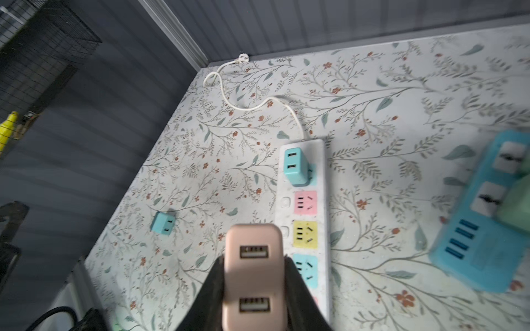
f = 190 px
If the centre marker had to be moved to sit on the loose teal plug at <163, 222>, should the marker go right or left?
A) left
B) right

A) left

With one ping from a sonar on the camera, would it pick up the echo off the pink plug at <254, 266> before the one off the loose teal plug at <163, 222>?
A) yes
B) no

A) yes

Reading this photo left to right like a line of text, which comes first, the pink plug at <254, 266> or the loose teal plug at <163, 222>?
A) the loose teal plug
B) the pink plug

A) the loose teal plug

